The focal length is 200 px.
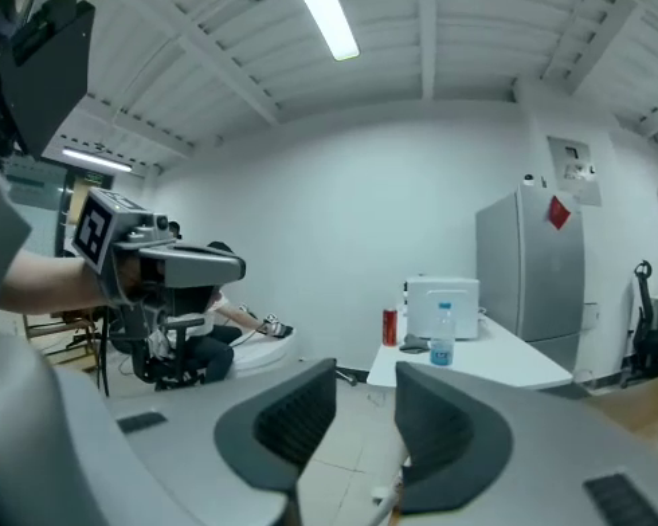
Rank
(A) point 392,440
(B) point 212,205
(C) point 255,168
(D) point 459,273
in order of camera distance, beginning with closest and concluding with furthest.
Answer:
1. (A) point 392,440
2. (D) point 459,273
3. (C) point 255,168
4. (B) point 212,205

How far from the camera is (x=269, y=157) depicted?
2.193m

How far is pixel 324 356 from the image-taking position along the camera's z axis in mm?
1853

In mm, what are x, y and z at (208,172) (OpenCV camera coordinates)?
(-1774, -1280, 2658)

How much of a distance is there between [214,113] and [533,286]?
11.880 feet

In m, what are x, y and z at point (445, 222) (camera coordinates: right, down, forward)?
(0.923, -0.332, 1.435)

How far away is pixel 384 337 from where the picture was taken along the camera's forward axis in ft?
2.499

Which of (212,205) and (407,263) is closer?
(407,263)

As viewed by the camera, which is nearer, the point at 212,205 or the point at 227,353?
the point at 227,353

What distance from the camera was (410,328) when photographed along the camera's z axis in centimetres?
78.6

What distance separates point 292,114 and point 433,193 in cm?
189.4

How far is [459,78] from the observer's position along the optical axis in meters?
1.276

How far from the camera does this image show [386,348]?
0.734 metres

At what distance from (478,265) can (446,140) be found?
45.06 inches

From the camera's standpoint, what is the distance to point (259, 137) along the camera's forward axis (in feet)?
7.506

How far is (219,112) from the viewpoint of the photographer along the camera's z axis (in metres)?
2.157

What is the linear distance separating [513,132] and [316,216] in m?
2.052

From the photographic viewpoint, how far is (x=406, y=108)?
1586mm

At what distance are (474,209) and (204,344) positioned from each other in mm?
2191

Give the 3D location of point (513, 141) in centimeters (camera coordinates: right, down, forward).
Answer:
(159.7, -110.2, 117.5)

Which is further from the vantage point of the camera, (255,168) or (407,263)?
(255,168)

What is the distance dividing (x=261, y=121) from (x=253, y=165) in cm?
68.6

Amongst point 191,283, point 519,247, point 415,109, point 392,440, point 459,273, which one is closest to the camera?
point 191,283
